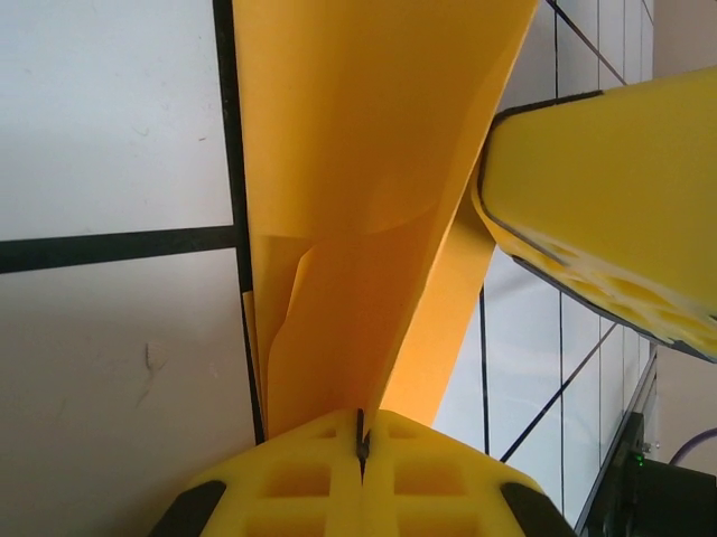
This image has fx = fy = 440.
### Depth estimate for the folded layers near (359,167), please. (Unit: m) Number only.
0.087

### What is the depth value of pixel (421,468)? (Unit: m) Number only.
0.071

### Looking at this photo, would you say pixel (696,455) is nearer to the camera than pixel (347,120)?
No.

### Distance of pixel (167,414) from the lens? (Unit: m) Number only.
0.070

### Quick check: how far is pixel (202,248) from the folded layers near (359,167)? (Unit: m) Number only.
0.034

